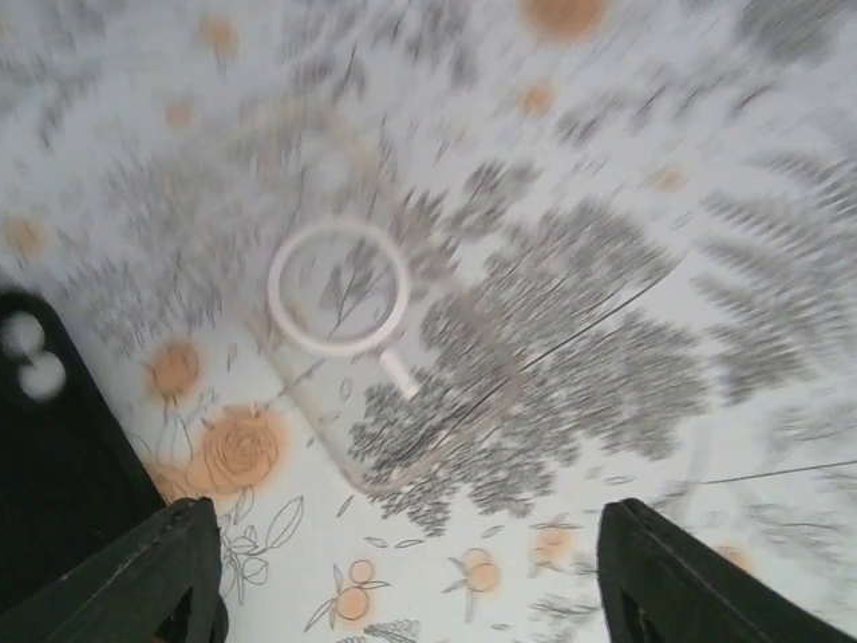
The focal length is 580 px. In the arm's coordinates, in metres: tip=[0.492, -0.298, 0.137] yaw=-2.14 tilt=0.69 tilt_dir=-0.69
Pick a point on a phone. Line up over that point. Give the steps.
Phone: at (2, 472)
Going straight down, the gripper lands at: (381, 495)
Gap right in the image ≈ -0.134 m
Gap up in the image ≈ 0.009 m
Image right, in the arm's axes = (cos(yaw), sin(yaw)) = (cos(-2.14), sin(-2.14)) = (-0.539, -0.842)
Image up, in the arm's axes = (-sin(yaw), cos(yaw)) = (0.842, -0.539)
Move = gap right × image right + gap up × image up = -0.134 × (-0.539, -0.842) + 0.009 × (0.842, -0.539) = (0.080, 0.108) m
Goal = tip + move = (0.492, -0.298) + (0.080, 0.108) = (0.572, -0.190) m
Distance to move = √(0.080² + 0.108²) = 0.134 m
Lined up before the move (within 0.02 m)? 0.134 ≥ 0.02, so no
